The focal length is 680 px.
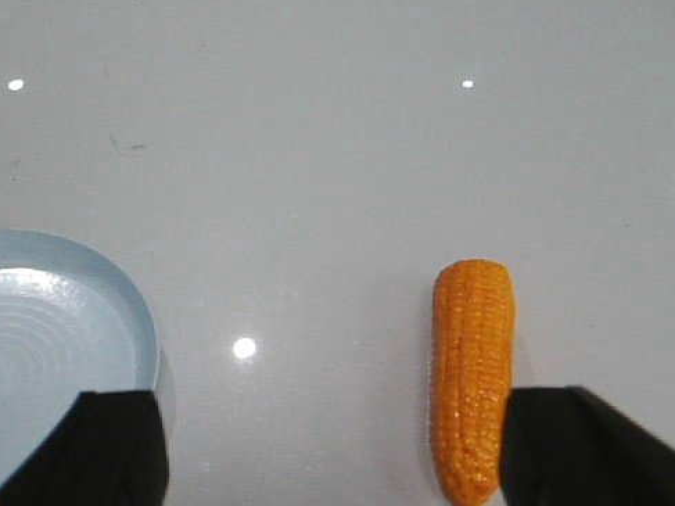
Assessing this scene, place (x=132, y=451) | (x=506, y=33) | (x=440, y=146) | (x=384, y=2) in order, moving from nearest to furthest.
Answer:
(x=132, y=451), (x=440, y=146), (x=506, y=33), (x=384, y=2)

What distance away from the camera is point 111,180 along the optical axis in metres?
0.490

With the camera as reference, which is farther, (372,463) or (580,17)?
(580,17)

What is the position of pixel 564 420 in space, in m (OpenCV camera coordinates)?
(0.033, 0.025, 0.102)

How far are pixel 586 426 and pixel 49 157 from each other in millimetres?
491

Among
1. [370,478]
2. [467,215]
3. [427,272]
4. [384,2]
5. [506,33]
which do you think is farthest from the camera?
[384,2]

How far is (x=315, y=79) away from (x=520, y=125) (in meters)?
0.165

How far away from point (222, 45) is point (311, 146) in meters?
0.154

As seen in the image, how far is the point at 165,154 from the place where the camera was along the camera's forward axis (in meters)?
0.506

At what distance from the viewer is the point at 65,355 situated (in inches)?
15.67

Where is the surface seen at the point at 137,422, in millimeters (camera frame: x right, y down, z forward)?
(-30, 25, 101)

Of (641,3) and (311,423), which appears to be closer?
(311,423)

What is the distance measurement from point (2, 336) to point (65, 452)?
356 mm

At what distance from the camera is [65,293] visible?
0.427m

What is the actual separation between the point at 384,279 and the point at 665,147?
22.6 cm

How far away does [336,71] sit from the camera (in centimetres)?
56.0

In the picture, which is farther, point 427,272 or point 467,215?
point 467,215

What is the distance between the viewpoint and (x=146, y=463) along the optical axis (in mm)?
101

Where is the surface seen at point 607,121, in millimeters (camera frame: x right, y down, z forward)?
(196, -95, 506)

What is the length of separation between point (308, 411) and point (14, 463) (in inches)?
6.18

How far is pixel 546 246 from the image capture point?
0.435 metres

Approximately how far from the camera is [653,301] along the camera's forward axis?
0.406 metres

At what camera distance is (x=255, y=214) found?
0.464m
